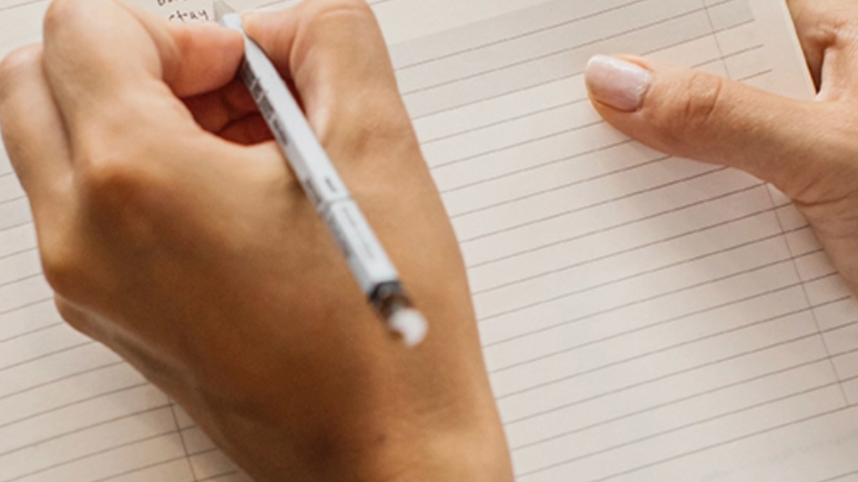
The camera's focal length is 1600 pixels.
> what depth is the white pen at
13.3 inches
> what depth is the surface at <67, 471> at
16.4 inches
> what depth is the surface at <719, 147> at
16.8 inches
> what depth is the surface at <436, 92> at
17.1 inches
